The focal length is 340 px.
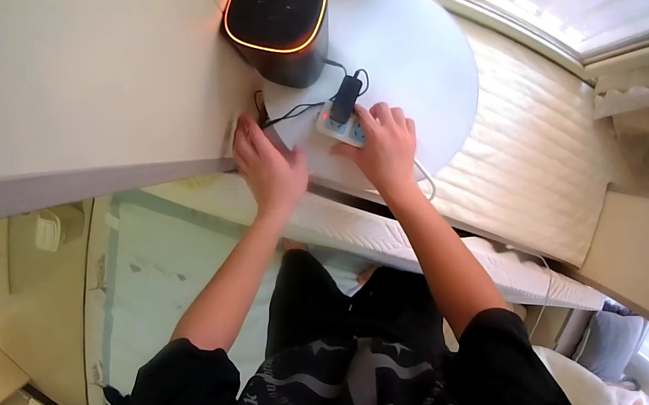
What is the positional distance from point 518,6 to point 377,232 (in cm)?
89.5

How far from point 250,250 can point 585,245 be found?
111.2cm

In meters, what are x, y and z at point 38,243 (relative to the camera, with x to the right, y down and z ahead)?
(-1.681, 0.287, 1.479)

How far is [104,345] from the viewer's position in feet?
4.593

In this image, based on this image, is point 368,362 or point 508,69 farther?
point 508,69

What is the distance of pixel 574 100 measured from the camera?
32.57 inches

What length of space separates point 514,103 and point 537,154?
0.169 metres

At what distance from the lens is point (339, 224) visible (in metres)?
0.611

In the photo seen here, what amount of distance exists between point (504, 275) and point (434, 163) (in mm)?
331

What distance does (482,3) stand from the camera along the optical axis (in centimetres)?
71.0

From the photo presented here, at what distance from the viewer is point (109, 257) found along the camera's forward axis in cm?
134.7

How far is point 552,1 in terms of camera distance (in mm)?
764

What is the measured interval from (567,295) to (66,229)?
2.366 metres

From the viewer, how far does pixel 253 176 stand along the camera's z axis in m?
0.508

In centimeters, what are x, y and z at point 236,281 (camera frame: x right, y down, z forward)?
(-11.8, 10.9, 44.6)

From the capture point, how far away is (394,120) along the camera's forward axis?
0.496m

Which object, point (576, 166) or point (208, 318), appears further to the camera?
point (576, 166)

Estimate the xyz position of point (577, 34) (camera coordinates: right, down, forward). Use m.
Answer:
(0.895, -0.537, 0.807)

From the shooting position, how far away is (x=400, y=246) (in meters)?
0.639

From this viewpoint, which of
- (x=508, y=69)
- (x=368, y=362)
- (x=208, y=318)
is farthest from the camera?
(x=508, y=69)

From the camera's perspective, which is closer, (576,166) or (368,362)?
(368,362)

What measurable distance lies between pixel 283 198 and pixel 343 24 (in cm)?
31.5

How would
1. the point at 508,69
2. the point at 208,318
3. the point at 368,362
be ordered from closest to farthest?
1. the point at 368,362
2. the point at 208,318
3. the point at 508,69
